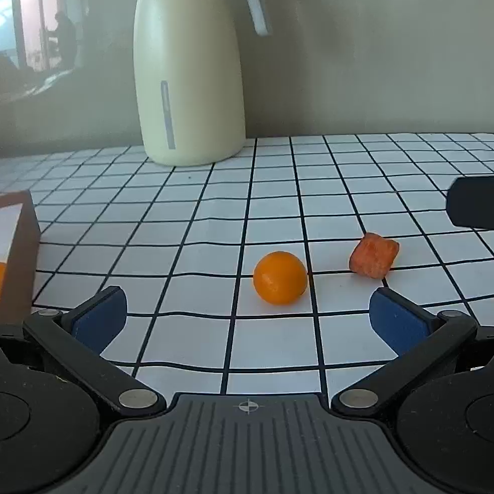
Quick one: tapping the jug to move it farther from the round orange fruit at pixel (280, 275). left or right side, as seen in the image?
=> right
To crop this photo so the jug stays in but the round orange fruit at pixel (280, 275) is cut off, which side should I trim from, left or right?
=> right
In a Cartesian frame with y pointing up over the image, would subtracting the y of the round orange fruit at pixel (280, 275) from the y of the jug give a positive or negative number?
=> positive
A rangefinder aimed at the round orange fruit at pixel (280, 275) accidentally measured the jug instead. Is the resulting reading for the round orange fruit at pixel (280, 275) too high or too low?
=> too high
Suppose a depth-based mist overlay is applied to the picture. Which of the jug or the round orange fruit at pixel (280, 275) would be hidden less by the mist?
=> the round orange fruit
